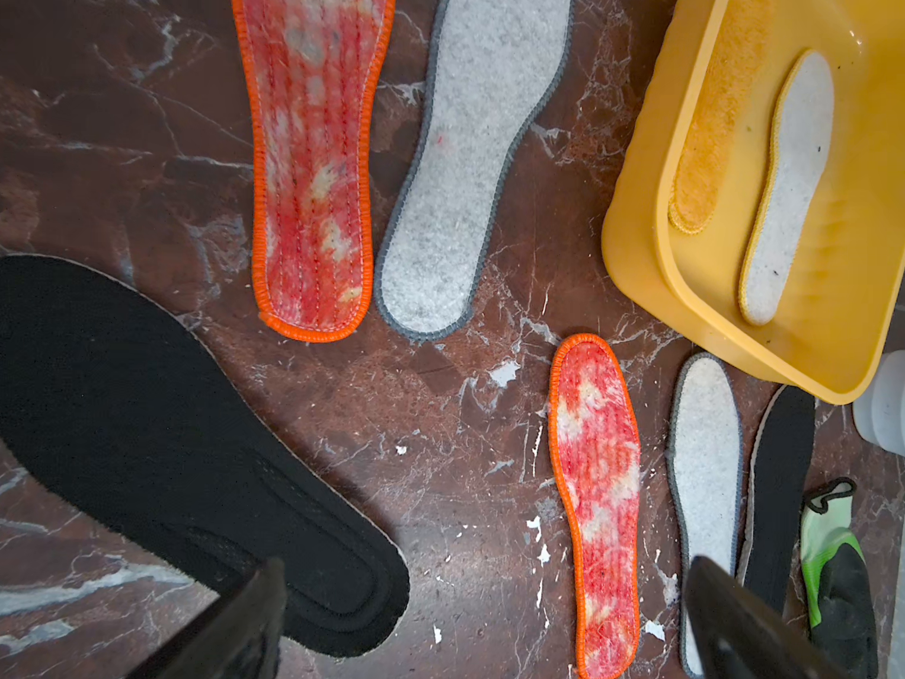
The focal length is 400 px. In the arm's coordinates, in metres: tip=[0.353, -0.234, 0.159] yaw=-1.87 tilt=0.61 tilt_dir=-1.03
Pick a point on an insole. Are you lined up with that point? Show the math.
Insole: pixel (119, 413)
Going straight down, the gripper lands at: (378, 442)
Gap right in the image: about -0.112 m
Gap up in the image: about 0.024 m
Image right, in the arm's axes = (cos(yaw), sin(yaw)) = (cos(-1.87), sin(-1.87)) = (-0.295, -0.956)
Image up, in the arm's axes = (-sin(yaw), cos(yaw)) = (0.956, -0.295)
Move = gap right * image right + gap up * image up = -0.112 * (-0.295, -0.956) + 0.024 * (0.956, -0.295) = (0.056, 0.100) m
Goal = tip + move = (0.353, -0.234) + (0.056, 0.100) = (0.409, -0.134) m
Distance to move = sqrt(0.056^2 + 0.100^2) = 0.115 m
Lined up (within 0.02 m)? 0.115 >= 0.02, so no
